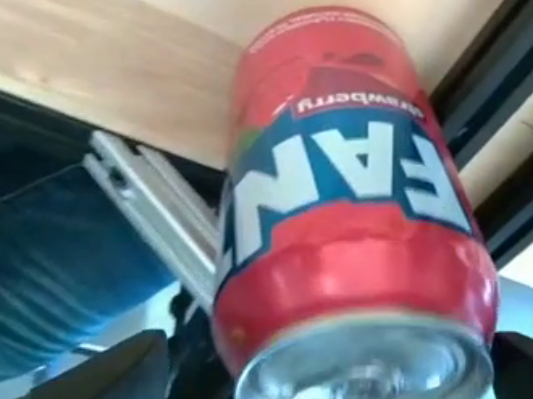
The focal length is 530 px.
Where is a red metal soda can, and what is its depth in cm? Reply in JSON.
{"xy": [356, 302], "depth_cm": 9.8}
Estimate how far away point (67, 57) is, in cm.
18.3
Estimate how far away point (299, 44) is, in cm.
15.3
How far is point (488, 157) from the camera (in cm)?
21.4
